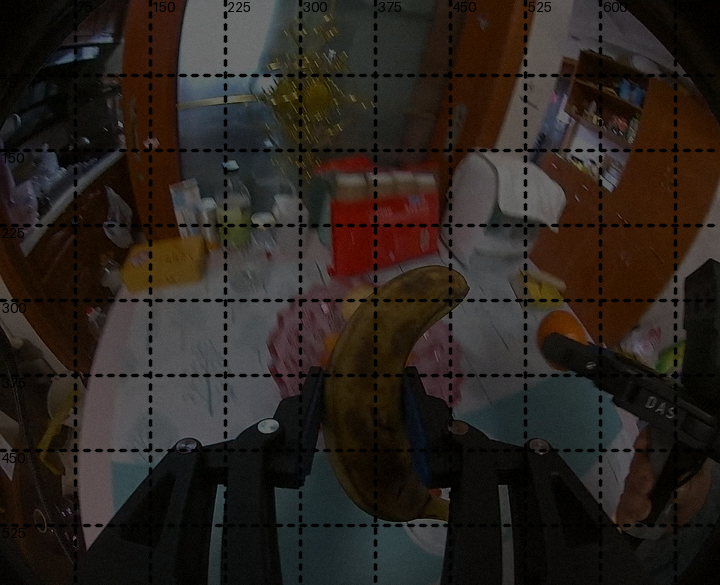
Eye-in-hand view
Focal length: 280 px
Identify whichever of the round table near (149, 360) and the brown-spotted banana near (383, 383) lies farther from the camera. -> the round table
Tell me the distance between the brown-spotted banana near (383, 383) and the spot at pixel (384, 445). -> 2.4 centimeters
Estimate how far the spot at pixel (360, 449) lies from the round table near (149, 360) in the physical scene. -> 43.9 centimeters
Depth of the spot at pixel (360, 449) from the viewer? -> 9.0 centimeters
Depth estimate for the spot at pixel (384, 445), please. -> 9.3 centimeters
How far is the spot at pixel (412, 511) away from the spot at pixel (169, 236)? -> 72.9 centimeters
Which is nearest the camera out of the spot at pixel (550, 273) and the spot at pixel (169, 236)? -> the spot at pixel (169, 236)
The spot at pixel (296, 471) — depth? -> 6.4 centimeters
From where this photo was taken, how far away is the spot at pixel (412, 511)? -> 9.2 centimeters
